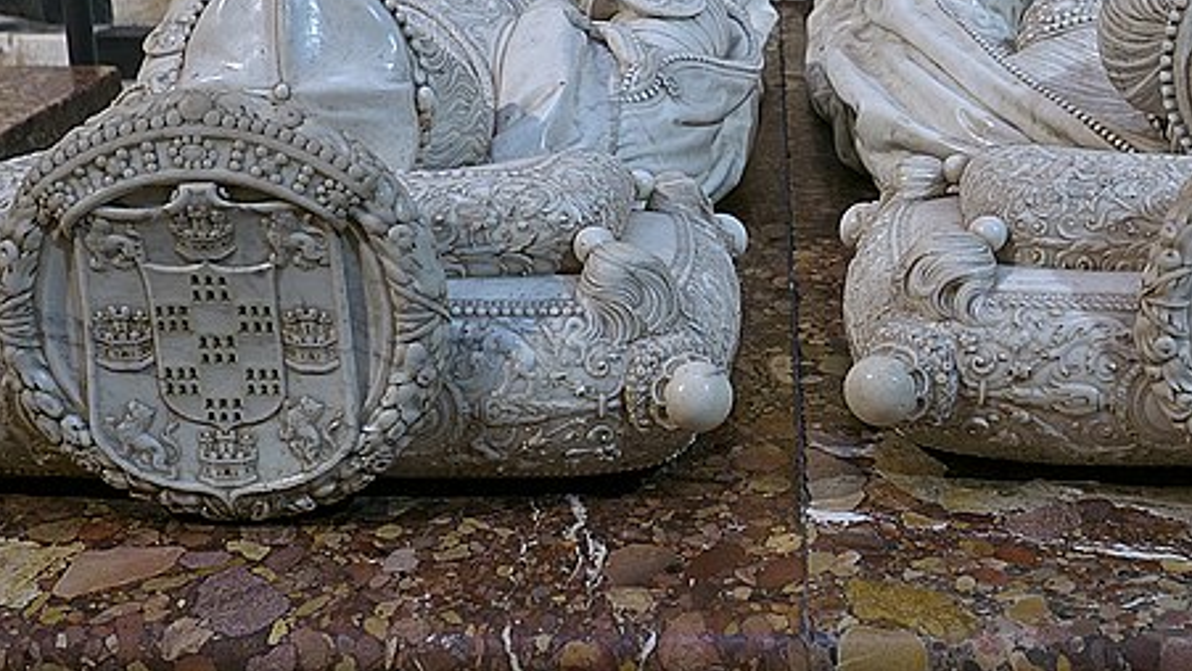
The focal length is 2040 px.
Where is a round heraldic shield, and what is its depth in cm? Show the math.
Location: (223, 307)
Edge pixels: (17, 207), (434, 413)
Size in the image = √((434 − 17)² + (413 − 207)²) = 465 px
Real size ≈ 42.6 cm
Depth = focal length × real size / size in the image = 2040 × 42.6 / 465 = 186.9 cm
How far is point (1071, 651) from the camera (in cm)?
181.0
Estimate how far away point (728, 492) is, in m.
2.064
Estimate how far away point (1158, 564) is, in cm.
192.4
